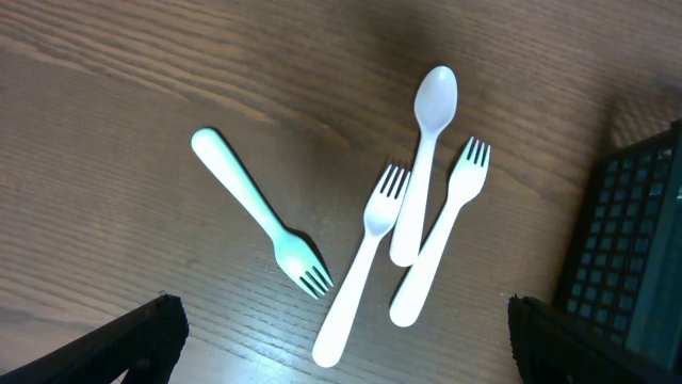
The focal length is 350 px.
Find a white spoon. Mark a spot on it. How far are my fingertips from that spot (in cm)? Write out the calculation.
Where the fingertips would meet: at (339, 315), depth ≈ 9.5 cm
White spoon: at (437, 94), depth ≈ 27.1 cm
Ahead = object depth − fingertip depth = 27.1 − 9.5 = 17.6 cm
Right of the fingertips ≈ 7.5 cm
Down from the fingertips ≈ -11.1 cm
Straight-line distance = √(ahead² + right² + down²) = √(17.6² + 7.5² + (-11.1)²) = 22.1 cm
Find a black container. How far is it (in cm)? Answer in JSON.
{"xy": [619, 288], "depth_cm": 21.3}
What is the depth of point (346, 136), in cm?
27.8
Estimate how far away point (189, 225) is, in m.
0.267
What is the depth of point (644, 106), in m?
0.291
